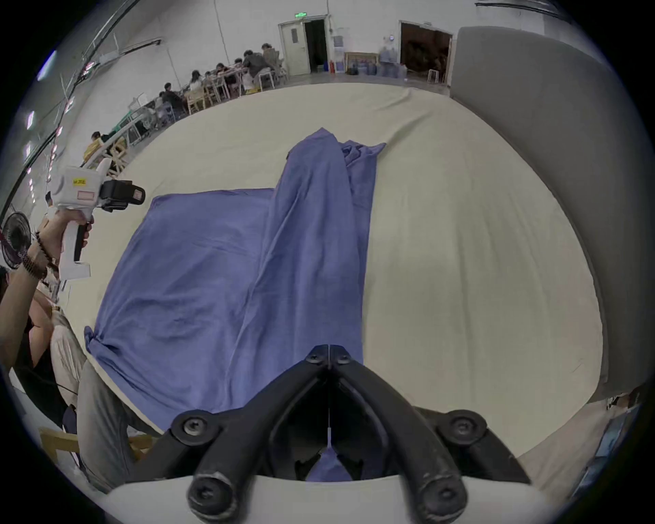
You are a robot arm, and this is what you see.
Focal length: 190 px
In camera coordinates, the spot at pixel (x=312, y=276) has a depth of 8.1 inches.
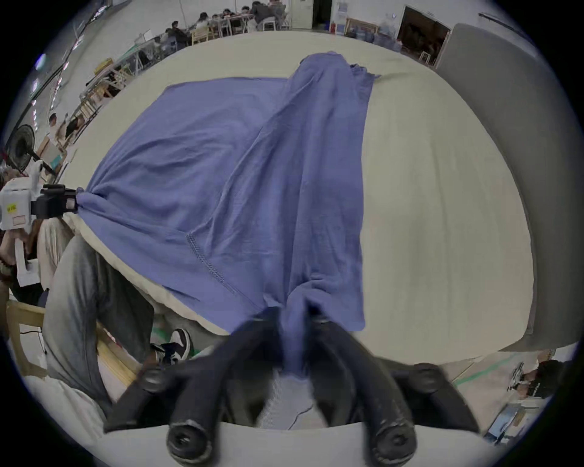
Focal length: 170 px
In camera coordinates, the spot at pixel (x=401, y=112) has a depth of 8.7 inches.
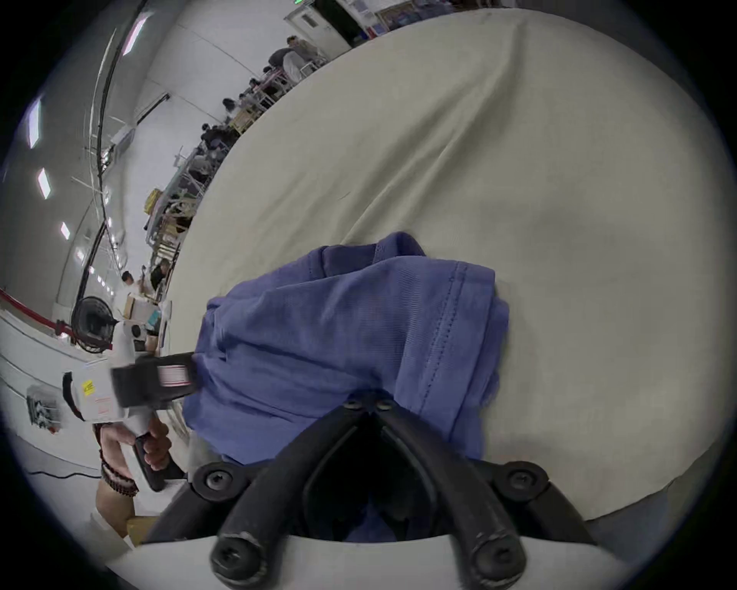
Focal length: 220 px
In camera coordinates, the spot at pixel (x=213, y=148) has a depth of 153.0 inches.
